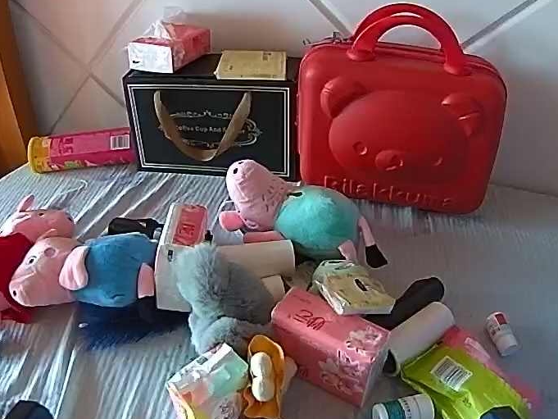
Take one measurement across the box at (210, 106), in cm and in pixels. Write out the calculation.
Actual size ≈ 20.2 cm
Opposite edges: (209, 174), (212, 54)
Size in the image = sqrt((212 - 209)^2 + (174 - 54)^2) = 120 px
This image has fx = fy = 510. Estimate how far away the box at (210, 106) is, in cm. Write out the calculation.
Distance = focal length * actual size / size in the image = 510 * 20.2 / 120 = 85.8 cm
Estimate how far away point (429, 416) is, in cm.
48.7
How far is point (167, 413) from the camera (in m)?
0.531
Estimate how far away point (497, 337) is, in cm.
56.4
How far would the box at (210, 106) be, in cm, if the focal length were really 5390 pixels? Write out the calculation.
Distance = focal length * actual size / size in the image = 5390 * 20.2 / 120 = 907.3 cm
